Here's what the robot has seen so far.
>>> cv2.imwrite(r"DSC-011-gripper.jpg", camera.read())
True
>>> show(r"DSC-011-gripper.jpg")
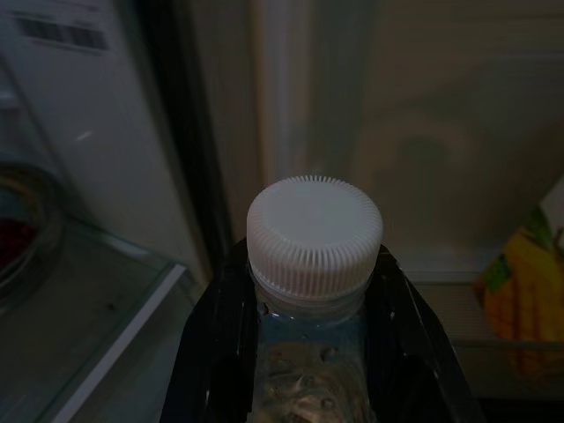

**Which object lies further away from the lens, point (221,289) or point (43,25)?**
Point (43,25)

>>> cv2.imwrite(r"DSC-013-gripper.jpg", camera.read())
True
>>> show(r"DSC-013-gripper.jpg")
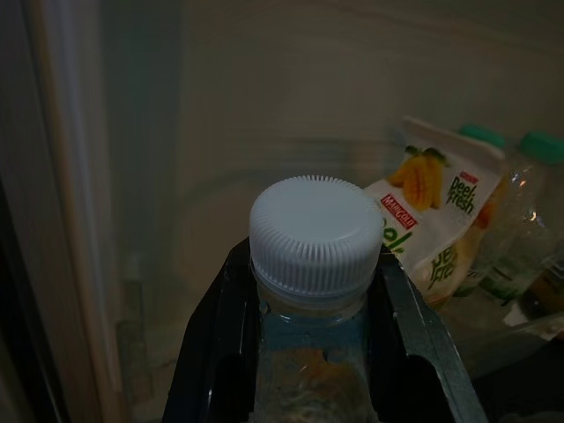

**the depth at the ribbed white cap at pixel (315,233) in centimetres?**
6.9 centimeters

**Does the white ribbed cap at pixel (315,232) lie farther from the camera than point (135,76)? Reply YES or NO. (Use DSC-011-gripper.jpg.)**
NO

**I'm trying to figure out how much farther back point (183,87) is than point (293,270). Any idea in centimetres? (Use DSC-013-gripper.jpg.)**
13.8 centimeters

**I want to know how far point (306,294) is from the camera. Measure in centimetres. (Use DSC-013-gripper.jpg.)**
7.0 centimeters

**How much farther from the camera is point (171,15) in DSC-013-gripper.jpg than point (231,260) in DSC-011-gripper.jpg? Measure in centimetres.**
9.9 centimeters

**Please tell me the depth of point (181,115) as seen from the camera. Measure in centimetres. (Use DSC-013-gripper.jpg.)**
21.6 centimeters

